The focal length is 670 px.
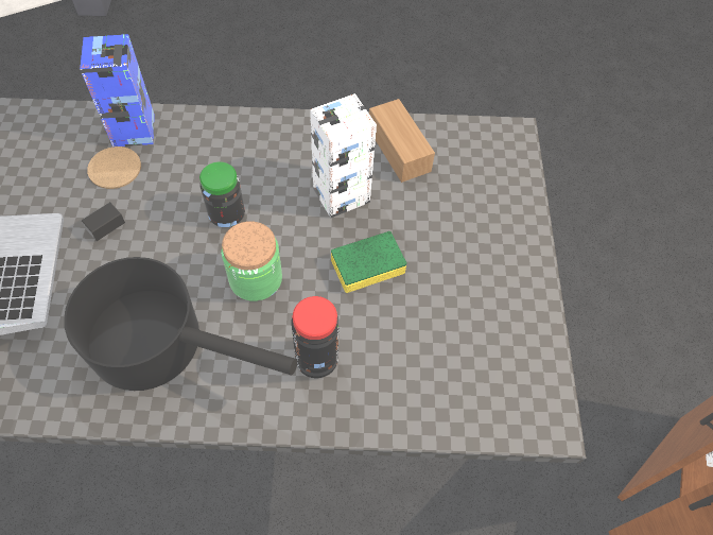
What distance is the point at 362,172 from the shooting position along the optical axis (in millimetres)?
1056

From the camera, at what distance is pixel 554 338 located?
1022mm

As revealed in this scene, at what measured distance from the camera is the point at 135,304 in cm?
102.3

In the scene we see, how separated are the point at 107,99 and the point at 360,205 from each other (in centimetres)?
44.7

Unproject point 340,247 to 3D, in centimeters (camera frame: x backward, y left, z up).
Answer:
(-105.5, 2.6, 3.1)

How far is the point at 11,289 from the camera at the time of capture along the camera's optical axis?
40.12 inches

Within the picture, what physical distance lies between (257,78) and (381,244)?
1.530 m

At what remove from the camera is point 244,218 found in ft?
3.659

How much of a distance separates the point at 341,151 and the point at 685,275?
1.467m

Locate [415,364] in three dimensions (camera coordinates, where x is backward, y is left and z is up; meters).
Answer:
(-0.992, -0.087, -0.144)

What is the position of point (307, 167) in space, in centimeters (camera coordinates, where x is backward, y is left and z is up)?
(-117.4, 8.7, 17.6)

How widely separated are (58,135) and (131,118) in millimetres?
166

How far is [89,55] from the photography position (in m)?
1.040

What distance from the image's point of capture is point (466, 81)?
2415 millimetres

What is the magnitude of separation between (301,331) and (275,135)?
19.11 inches

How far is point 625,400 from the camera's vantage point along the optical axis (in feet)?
5.975

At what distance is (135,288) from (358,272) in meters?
0.343

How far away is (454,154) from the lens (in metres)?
1.199
